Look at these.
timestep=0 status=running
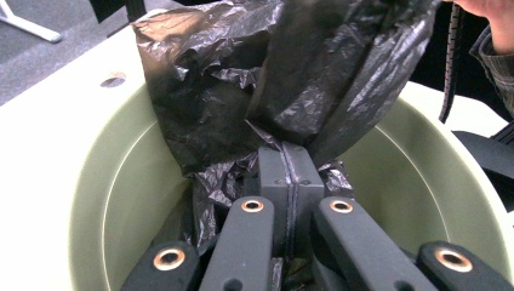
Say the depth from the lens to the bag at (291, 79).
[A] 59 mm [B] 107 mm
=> B
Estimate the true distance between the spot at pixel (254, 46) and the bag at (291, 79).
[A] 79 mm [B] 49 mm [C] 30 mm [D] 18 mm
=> C
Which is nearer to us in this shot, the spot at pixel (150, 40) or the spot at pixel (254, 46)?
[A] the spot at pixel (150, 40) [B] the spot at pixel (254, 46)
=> B
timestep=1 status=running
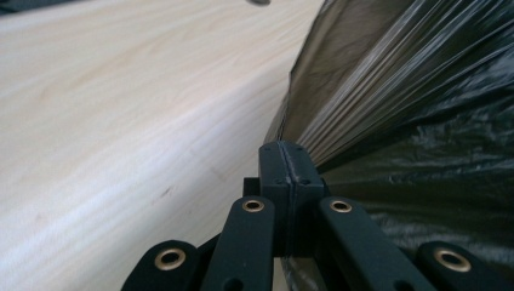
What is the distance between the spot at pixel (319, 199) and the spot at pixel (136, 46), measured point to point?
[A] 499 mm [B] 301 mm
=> B
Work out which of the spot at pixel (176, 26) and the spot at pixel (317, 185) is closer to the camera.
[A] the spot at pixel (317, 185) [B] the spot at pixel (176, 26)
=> A
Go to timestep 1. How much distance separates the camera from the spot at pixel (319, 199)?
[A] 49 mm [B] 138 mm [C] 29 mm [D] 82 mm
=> D
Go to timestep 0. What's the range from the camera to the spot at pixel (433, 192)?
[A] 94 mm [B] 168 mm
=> B
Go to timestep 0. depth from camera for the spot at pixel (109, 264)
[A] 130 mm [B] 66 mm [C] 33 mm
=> A
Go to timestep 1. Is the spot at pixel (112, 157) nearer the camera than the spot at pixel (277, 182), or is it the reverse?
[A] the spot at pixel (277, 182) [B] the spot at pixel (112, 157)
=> A
